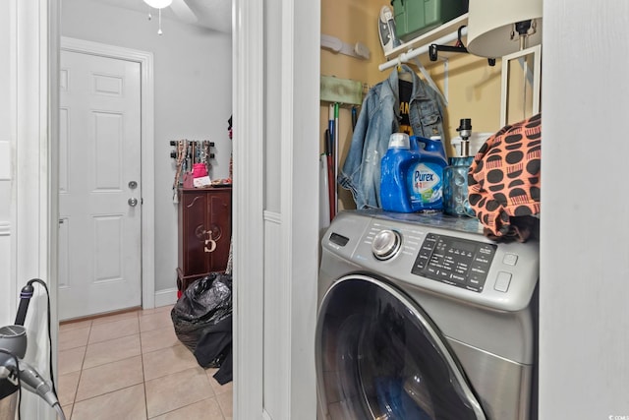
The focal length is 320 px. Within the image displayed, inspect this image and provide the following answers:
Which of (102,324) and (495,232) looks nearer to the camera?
(495,232)

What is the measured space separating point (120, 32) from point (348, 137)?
2391mm

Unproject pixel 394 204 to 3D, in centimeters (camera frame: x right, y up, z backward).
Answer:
(26, 2, -101)

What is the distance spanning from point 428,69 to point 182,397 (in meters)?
2.01

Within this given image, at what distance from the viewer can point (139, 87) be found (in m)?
2.66

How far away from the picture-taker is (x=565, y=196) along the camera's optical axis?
0.38m

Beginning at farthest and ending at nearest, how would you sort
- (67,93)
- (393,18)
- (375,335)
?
(67,93) > (393,18) > (375,335)

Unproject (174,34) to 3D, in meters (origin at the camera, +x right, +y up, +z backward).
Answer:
(-1.22, 1.53, -2.75)

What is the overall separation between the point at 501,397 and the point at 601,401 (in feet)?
0.64

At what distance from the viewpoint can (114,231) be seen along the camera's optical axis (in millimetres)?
2652

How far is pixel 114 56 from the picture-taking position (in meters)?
2.54

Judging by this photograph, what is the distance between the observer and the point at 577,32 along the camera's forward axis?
365 mm

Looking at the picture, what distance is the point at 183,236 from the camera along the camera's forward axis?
8.56ft

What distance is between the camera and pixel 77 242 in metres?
2.52

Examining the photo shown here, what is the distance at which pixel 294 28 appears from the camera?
3.37 feet

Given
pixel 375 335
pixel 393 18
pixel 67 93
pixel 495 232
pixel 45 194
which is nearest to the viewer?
pixel 495 232

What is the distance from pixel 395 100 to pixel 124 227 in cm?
249

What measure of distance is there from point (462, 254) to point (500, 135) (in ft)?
0.80

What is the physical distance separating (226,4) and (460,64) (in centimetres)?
203

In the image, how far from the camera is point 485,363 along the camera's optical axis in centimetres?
55

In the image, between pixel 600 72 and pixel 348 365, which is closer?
pixel 600 72

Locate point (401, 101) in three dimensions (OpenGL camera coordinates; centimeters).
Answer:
(35, 44, -128)

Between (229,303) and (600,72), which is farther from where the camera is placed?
(229,303)
